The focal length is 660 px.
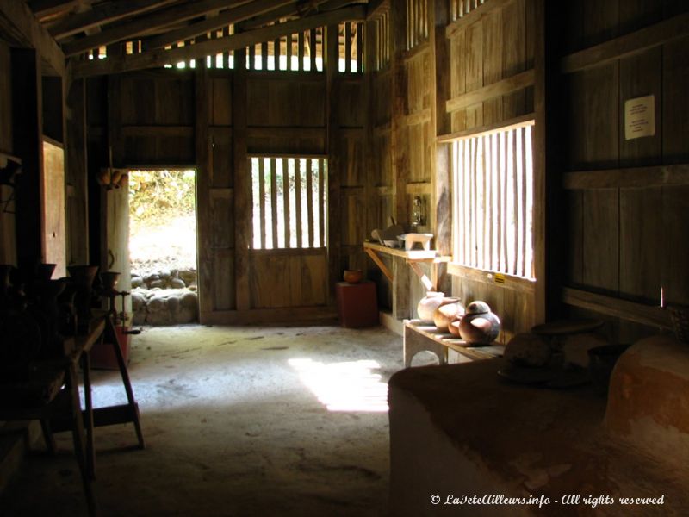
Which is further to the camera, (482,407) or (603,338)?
(603,338)

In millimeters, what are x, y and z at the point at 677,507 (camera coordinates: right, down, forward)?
(1004, 750, 1994)

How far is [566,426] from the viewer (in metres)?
2.70

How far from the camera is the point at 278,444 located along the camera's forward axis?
15.9ft

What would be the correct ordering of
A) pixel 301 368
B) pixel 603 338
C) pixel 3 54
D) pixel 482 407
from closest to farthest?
pixel 482 407 → pixel 603 338 → pixel 3 54 → pixel 301 368

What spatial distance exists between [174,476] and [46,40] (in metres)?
3.80

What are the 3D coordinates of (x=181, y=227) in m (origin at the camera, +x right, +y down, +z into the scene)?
(-3.72, -0.72, 15.07)

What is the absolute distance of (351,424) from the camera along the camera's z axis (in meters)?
5.27

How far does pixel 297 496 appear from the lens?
3982 millimetres

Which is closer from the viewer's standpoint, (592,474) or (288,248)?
(592,474)

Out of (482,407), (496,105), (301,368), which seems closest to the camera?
(482,407)

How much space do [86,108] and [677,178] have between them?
7.73 m

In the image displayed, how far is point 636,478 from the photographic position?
219 cm

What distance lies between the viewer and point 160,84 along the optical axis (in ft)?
30.3

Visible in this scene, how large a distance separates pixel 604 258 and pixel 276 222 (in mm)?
6002

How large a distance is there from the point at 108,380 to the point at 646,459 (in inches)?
216

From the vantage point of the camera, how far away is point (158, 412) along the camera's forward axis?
5.62m

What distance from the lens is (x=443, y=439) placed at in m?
2.79

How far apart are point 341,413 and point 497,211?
2.34 meters

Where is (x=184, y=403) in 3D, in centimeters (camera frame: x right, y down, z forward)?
(-142, 129, 586)

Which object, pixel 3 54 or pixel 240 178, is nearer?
pixel 3 54

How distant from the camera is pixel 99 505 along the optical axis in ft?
12.7

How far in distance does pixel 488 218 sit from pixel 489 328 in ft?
3.83
